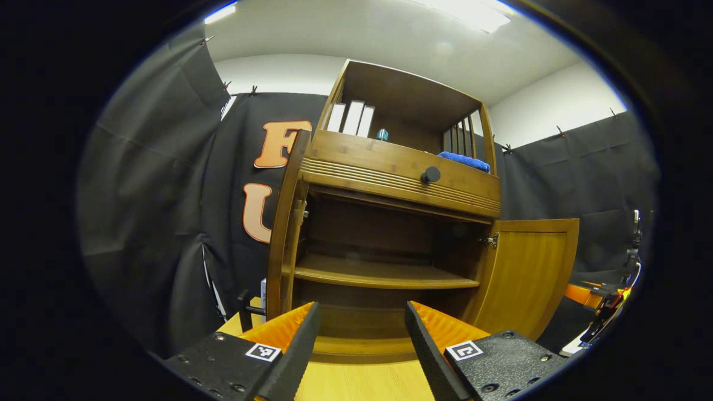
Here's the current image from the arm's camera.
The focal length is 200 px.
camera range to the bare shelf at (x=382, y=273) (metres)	0.525
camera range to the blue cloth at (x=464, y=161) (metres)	0.515
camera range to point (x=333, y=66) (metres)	1.143
